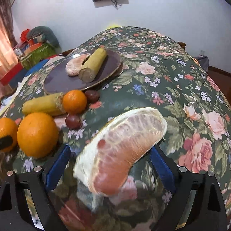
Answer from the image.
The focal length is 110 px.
Please give distance of point (179,160) from the peeled pomelo segment near (122,142).
74 millimetres.
How far away does the peeled pomelo segment near (122,142) sit from the point where this was shot?
101 millimetres.
Point (147,41) is how far from point (116,205)?
512 millimetres.
At what distance from the camera does point (53,104) appear?
147 millimetres.
Distance of point (179,160) from the lens?
105 millimetres.
